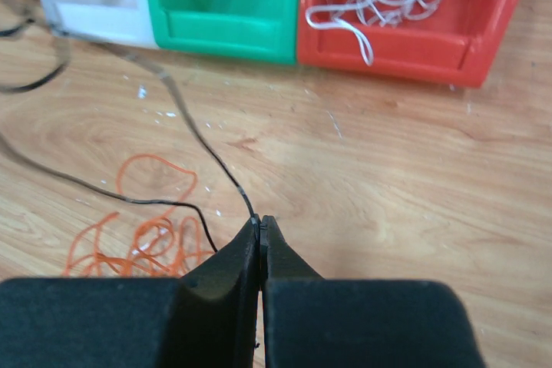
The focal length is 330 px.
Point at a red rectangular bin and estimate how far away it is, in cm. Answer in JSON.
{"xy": [438, 49], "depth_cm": 19.8}
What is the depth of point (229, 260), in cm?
9.2
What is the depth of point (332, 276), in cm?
20.8
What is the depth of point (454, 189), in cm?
20.8
